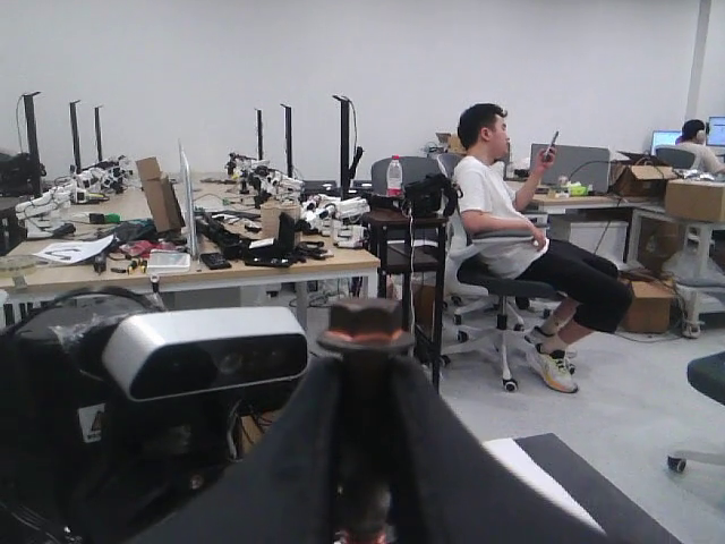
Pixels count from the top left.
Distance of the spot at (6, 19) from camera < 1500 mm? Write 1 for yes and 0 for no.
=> 0
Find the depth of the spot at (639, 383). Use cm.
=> 272.5 cm
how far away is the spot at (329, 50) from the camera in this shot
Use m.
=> 3.999 m
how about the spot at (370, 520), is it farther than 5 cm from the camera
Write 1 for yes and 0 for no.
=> 1
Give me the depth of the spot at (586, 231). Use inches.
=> 141.2 in
